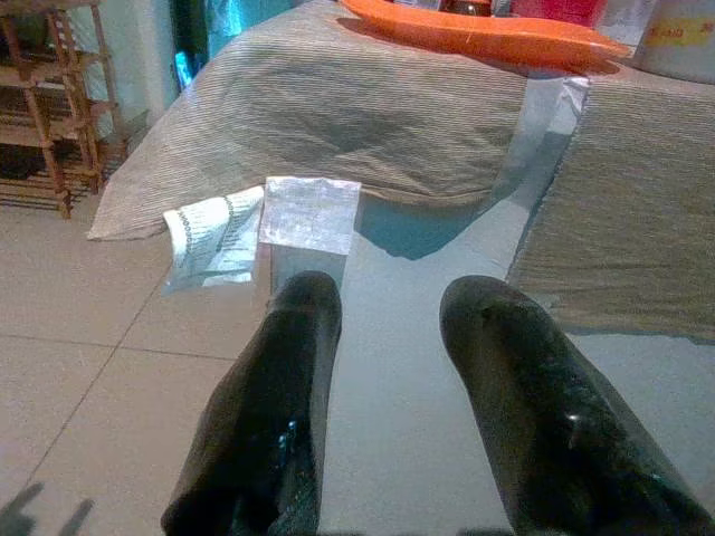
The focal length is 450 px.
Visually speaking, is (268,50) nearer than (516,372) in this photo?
No

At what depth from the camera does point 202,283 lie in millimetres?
312

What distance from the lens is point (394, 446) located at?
0.520 metres

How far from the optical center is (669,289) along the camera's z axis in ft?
1.209

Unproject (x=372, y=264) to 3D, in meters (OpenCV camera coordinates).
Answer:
(0.013, 0.002, 0.376)

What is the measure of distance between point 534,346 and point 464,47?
261 mm

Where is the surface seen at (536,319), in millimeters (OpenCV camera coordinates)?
(30, 10, 74)

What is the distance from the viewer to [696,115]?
28.6 cm

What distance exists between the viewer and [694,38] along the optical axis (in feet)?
1.047

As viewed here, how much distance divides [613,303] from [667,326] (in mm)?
62

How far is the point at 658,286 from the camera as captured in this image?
1.204 feet

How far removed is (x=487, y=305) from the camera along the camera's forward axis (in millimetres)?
82

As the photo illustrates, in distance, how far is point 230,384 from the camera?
6.5 cm

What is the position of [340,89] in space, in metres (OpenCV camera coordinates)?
(-0.010, -0.106, 0.279)

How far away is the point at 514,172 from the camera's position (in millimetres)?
308

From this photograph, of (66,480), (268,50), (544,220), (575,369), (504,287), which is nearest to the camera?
(575,369)

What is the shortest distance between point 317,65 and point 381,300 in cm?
20.4

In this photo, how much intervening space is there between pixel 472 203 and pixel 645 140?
11.7 cm

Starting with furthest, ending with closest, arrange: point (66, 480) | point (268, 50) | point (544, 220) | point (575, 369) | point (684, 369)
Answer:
point (66, 480), point (684, 369), point (544, 220), point (268, 50), point (575, 369)

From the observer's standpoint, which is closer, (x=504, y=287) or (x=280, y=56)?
(x=504, y=287)

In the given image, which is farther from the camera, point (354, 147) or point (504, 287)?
point (354, 147)

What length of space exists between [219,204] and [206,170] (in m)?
0.023

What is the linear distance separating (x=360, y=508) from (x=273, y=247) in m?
0.427
